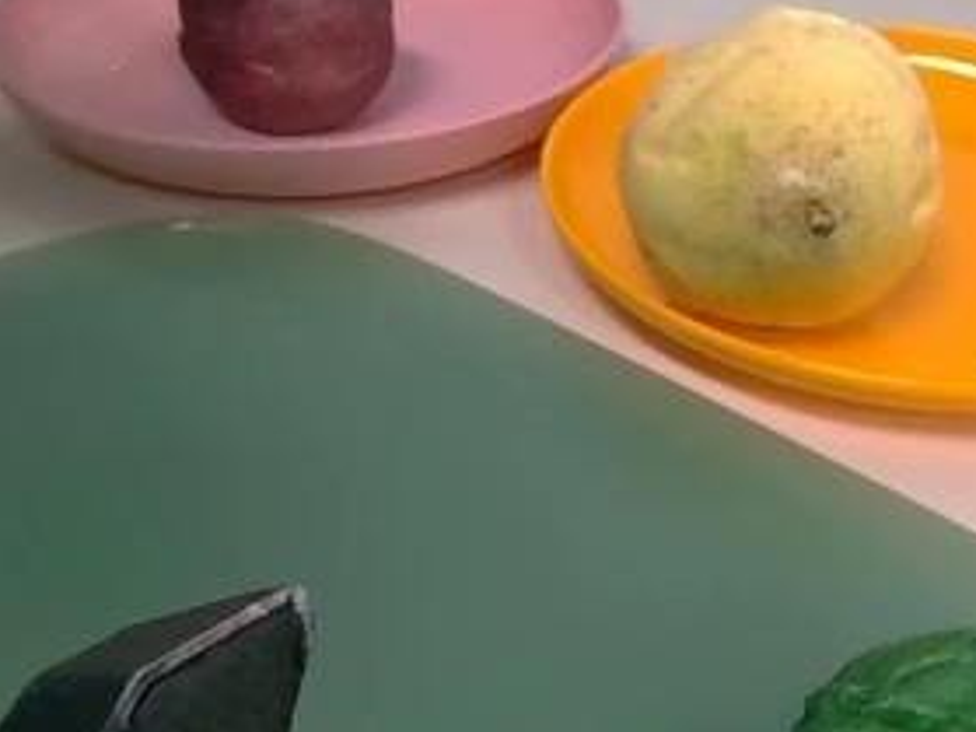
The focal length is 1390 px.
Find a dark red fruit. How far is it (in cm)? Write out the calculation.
Position in the image: (288, 1)
Endpoints: (183, 29), (393, 29)
Apparent span = 393 - 183 = 210 px
Actual span ≈ 5.9 cm
Depth = focal length · actual span / apparent span = 1390 · 5.9 / 210 = 39.1 cm
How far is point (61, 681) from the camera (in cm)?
7.6
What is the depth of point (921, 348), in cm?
33.8
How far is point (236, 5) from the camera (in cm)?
38.0
